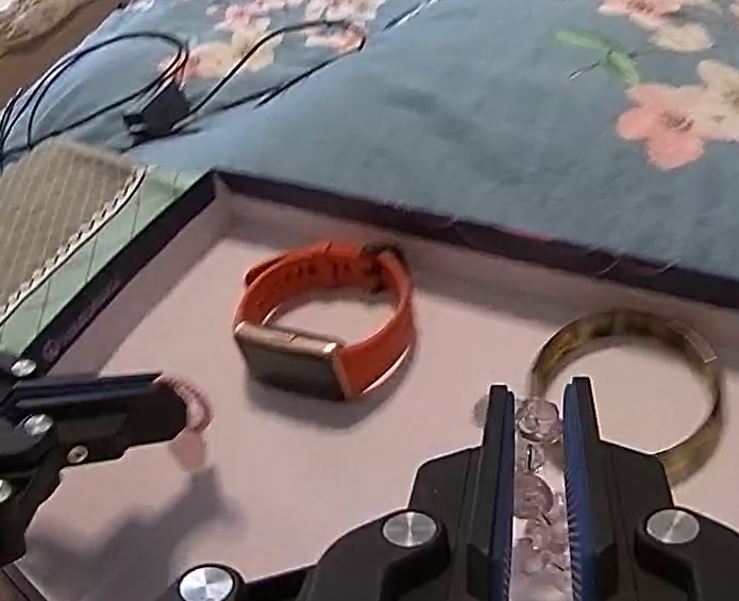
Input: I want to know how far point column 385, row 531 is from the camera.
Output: approximately 8.3 centimeters
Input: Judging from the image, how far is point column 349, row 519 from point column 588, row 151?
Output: approximately 29.3 centimeters
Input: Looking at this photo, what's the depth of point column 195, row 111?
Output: approximately 67.5 centimeters
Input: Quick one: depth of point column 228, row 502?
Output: approximately 20.4 centimeters
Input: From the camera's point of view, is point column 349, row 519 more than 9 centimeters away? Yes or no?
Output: yes
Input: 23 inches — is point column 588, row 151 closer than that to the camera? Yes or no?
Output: yes
